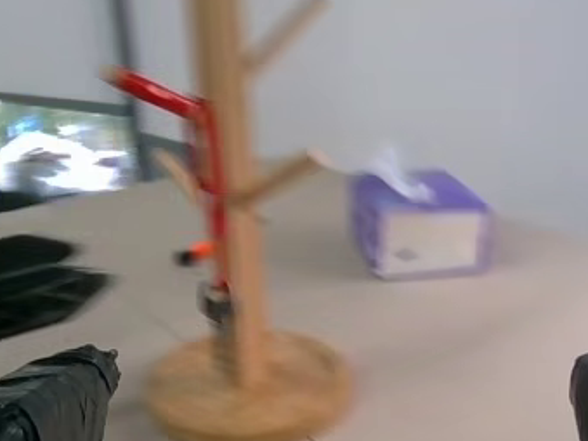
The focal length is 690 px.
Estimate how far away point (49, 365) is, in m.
0.091
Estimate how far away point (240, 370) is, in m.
0.415
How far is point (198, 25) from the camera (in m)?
0.333
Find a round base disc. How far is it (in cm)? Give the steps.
Location: (200, 410)
Endpoints: (148, 401), (350, 386)
Size in pixels = √((350 - 148)² + (401 - 386)²) = 203 px
Actual size ≈ 12.4 cm
Distance from the camera = focal length × actual size / size in pixels = 690 × 12.4 / 203 = 42.1 cm
